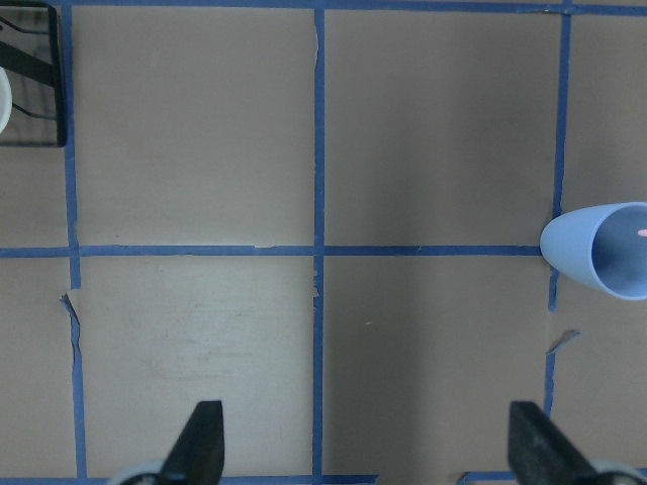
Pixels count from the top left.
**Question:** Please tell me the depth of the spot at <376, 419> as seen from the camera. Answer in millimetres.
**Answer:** 484

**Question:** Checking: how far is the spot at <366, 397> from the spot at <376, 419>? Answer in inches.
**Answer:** 1

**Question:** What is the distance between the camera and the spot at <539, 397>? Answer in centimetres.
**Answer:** 49

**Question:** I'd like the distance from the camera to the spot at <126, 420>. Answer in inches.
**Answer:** 19

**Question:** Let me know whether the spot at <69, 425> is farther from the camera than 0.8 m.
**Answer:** no

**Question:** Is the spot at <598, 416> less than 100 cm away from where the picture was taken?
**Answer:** yes

